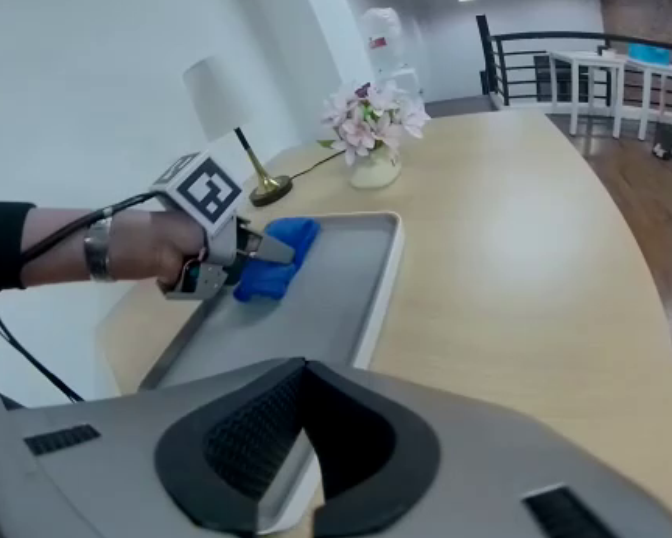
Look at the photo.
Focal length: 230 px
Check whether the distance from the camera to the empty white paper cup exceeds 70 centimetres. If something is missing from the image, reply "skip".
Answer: skip
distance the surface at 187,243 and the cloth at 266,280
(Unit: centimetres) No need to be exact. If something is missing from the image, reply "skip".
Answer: Roughly 11 centimetres in a straight line.
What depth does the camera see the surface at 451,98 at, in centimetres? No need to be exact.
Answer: The depth is 367 centimetres.
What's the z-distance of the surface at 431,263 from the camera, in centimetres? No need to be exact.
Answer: Its depth is about 29 centimetres.
